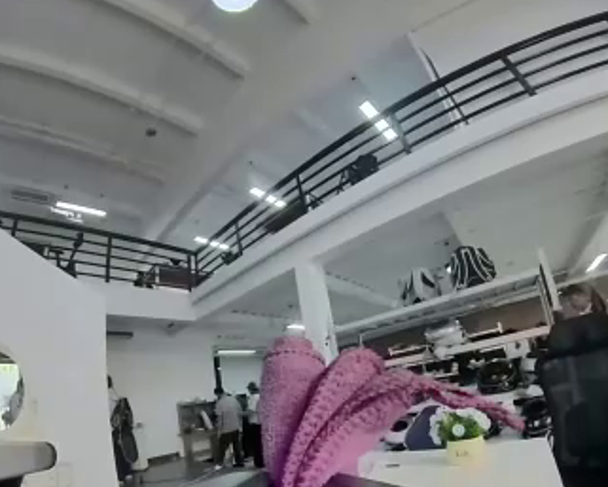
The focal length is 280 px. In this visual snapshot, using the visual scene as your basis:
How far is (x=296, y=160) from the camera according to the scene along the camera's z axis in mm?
6851

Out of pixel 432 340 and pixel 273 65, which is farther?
pixel 273 65

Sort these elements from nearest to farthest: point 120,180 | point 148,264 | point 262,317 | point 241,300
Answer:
point 241,300, point 148,264, point 262,317, point 120,180

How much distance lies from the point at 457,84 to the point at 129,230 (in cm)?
766.3

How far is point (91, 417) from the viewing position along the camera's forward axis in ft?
5.337

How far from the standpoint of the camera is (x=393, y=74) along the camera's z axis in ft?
16.805

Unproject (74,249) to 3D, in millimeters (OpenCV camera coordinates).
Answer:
(-3527, -120, 3807)

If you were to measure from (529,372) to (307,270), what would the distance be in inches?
87.00

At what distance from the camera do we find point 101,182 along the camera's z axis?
236.24 inches

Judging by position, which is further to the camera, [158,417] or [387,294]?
[387,294]

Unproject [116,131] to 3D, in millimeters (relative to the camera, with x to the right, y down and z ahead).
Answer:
(-3586, -2394, 5163)

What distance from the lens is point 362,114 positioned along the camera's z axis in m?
5.913

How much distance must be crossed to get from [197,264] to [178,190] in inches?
77.37

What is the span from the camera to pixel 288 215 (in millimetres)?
3810

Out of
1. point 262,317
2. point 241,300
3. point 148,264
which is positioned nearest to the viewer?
point 241,300

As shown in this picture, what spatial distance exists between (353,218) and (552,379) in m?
2.091

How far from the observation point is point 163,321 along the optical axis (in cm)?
420.4

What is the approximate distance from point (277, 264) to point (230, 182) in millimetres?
4362

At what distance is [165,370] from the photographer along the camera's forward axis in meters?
4.536

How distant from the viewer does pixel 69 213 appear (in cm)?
583.5

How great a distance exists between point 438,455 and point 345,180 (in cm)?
301.0

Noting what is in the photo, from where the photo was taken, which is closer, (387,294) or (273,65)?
(273,65)

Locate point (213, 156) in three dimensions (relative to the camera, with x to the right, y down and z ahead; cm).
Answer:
(-163.6, -164.9, 529.3)
